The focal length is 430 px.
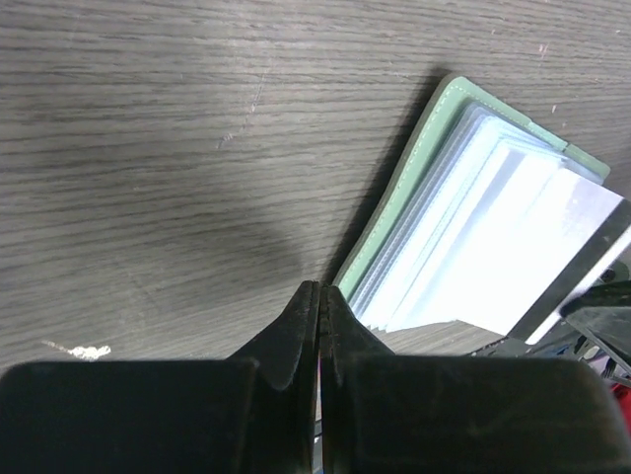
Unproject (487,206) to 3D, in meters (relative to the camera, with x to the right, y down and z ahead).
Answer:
(0.067, -0.012, 0.165)

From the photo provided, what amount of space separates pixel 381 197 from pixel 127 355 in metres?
0.10

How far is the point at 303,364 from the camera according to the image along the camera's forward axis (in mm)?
80

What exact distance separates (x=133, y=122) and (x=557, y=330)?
38.3 centimetres

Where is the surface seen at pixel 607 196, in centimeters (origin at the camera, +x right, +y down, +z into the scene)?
(13.7, -1.9, 19.5)

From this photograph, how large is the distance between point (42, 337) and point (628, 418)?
34.46 inches

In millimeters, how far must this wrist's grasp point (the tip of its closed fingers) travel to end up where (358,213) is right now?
31

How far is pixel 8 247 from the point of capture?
0.10 meters

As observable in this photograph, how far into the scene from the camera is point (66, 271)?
0.359 feet

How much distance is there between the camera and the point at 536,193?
0.17 m

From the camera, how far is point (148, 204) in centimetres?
11.1

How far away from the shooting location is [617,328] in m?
0.21

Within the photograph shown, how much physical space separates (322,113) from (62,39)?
64 mm

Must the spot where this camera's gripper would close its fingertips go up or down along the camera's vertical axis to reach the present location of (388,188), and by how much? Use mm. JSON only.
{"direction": "up", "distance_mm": 36}

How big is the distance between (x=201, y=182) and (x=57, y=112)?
3.6cm

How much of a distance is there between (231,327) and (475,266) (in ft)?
0.35

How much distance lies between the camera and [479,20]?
0.428ft

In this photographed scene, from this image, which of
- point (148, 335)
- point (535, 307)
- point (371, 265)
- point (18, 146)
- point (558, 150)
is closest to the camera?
point (18, 146)

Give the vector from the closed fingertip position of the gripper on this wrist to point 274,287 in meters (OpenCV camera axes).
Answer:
(-0.015, -0.001, 0.004)

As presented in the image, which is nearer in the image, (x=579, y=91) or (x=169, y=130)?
(x=169, y=130)

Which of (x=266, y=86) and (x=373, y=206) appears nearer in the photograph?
(x=266, y=86)

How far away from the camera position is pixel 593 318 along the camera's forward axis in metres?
0.21

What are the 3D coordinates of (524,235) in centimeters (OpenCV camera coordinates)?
(9.3, -0.1, 18.8)

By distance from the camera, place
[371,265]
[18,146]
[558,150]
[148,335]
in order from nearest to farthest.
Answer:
[18,146]
[148,335]
[371,265]
[558,150]

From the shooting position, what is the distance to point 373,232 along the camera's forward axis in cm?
15.5

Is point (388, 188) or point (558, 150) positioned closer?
point (388, 188)

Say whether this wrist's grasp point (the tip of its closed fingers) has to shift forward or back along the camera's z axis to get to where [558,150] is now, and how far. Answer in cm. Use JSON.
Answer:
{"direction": "forward", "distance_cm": 4.2}
